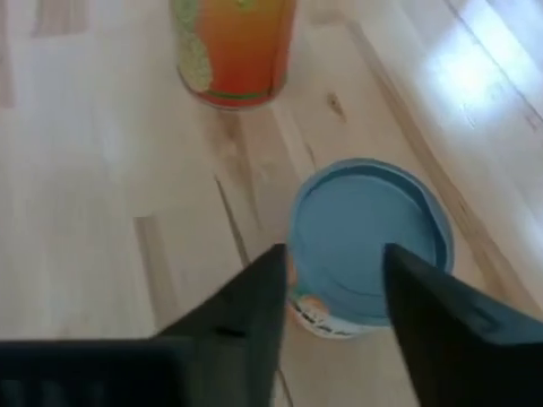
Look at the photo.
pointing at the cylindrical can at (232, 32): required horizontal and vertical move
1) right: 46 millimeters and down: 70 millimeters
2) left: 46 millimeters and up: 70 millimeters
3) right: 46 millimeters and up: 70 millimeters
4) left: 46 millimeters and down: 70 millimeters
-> 2
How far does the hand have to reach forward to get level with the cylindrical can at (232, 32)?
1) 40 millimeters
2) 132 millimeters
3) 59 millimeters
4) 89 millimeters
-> 4
